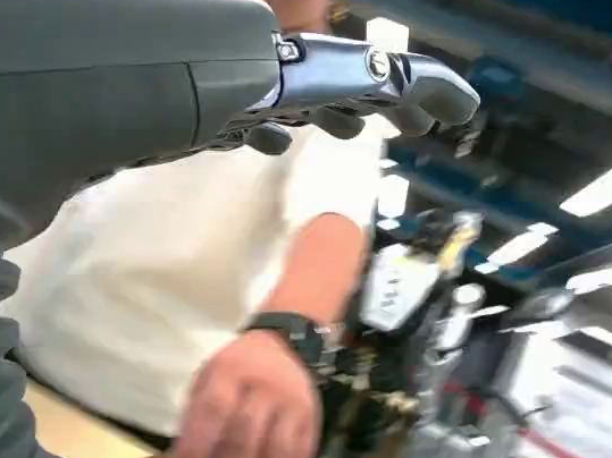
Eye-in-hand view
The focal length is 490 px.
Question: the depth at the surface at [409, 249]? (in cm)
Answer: Approximately 204 cm

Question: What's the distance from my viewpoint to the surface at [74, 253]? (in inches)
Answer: Approximately 27 in

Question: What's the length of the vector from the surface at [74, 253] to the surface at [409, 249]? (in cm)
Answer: Approximately 155 cm

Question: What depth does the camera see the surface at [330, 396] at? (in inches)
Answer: Approximately 93 in

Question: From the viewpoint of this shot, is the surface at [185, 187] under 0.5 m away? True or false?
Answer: False

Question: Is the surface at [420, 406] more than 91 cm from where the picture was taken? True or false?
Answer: True

